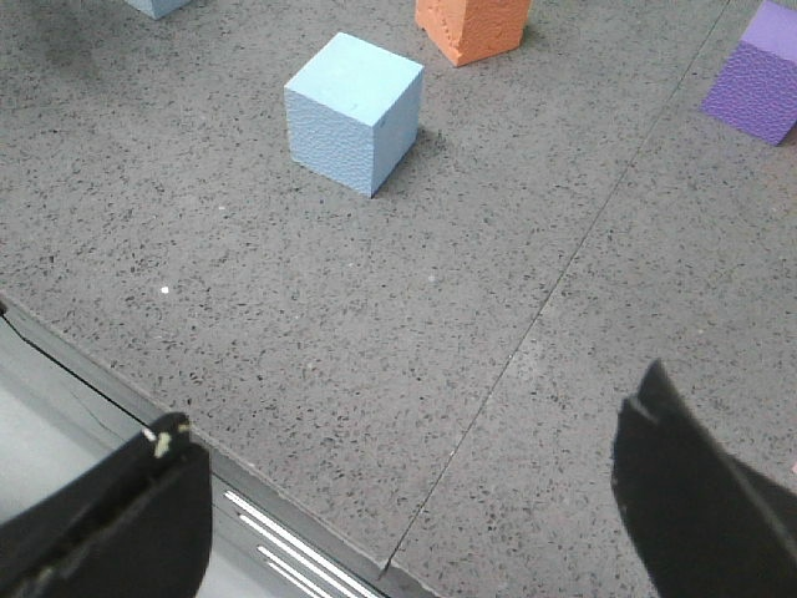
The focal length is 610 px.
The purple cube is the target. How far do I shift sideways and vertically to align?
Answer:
23.9 centimeters to the right and 4.3 centimeters up
